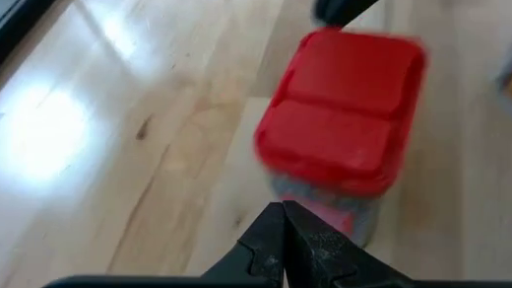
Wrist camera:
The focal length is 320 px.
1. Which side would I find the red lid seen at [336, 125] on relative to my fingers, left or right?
Confirmed: right.
